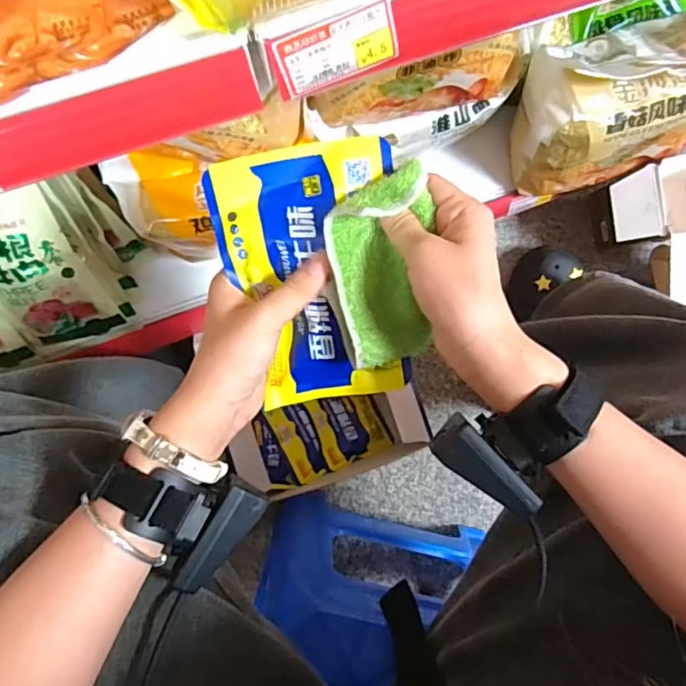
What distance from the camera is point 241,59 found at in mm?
321

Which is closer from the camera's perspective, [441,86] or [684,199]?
[441,86]

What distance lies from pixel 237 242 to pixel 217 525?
17.3 cm

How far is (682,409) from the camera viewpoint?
0.324 m

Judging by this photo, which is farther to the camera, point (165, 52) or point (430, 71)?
point (430, 71)

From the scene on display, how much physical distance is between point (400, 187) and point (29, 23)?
21.1 cm

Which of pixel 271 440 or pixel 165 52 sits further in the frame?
pixel 271 440

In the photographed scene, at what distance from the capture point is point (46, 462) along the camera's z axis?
1.160 feet

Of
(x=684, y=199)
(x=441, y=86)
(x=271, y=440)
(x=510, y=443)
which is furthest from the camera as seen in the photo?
(x=684, y=199)

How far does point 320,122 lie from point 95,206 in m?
0.266

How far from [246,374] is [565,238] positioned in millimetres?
635

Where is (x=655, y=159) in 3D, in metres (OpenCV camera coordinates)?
(0.376, -0.221, 0.618)

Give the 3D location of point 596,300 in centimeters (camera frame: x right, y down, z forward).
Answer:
(28.1, -4.7, 57.5)

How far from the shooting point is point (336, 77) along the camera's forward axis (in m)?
0.343

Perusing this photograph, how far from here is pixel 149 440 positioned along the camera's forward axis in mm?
310

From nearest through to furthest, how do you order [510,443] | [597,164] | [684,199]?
[510,443], [597,164], [684,199]

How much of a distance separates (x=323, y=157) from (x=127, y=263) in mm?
422

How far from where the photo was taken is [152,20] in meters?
0.313

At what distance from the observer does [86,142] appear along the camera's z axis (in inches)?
13.44

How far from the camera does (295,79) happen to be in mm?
336

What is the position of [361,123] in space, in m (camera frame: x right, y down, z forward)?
(0.020, -0.222, 0.546)

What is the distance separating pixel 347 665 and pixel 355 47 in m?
0.484

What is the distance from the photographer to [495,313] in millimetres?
287
